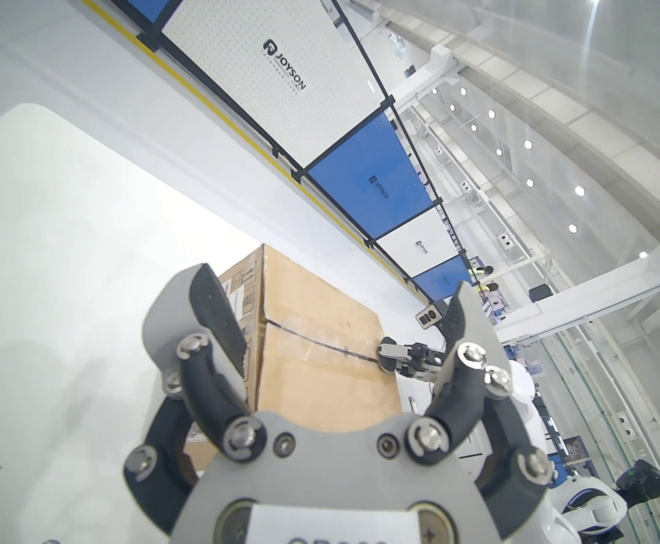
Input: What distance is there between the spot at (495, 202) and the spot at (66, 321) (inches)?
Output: 302.6
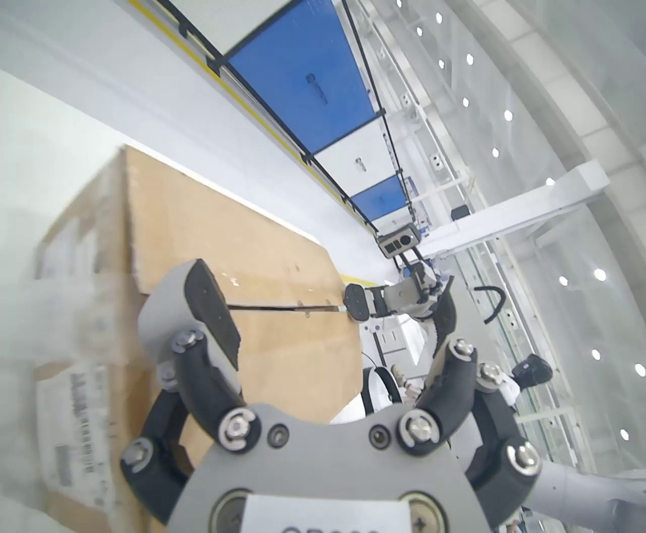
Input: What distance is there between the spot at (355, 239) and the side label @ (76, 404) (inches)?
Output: 157.8
